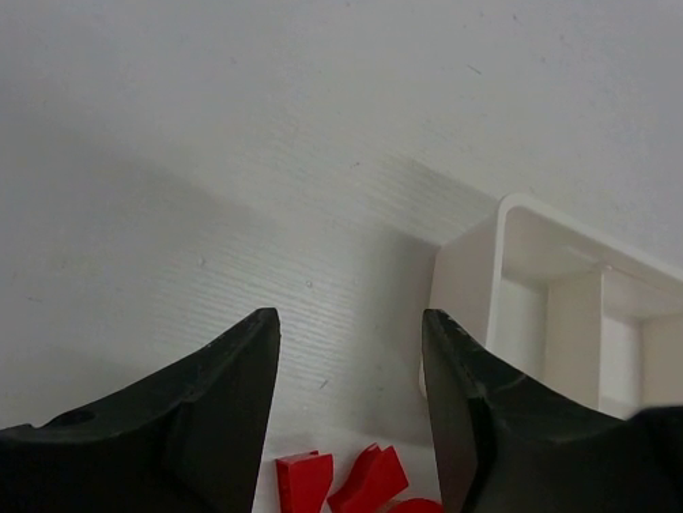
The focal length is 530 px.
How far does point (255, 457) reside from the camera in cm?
12.1

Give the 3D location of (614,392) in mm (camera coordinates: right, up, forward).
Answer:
(164, -82, 308)

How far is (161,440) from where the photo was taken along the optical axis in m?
0.069

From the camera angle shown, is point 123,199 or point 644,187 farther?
point 644,187

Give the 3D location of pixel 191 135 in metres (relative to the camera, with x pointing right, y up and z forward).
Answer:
(-0.065, 0.053, 0.236)

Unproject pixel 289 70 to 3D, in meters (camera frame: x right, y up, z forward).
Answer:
(-0.026, 0.092, 0.265)

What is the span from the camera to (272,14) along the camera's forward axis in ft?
0.881

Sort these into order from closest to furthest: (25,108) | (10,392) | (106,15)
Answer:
1. (10,392)
2. (25,108)
3. (106,15)

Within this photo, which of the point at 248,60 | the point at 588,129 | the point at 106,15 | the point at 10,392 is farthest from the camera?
the point at 588,129

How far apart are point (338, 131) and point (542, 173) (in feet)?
0.467

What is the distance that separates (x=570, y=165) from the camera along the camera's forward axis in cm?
34.3

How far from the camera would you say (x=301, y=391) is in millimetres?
231

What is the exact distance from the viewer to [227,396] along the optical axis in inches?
3.91

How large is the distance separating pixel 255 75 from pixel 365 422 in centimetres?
17.0

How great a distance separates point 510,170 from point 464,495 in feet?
0.852

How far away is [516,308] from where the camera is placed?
11.38 inches

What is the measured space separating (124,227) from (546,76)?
0.286 meters

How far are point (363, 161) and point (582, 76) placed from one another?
8.12 inches

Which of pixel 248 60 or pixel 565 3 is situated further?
pixel 565 3

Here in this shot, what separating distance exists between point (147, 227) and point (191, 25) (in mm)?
99

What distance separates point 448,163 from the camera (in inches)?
11.69

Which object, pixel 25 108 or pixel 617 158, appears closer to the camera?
pixel 25 108

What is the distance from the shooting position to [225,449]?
0.098 m
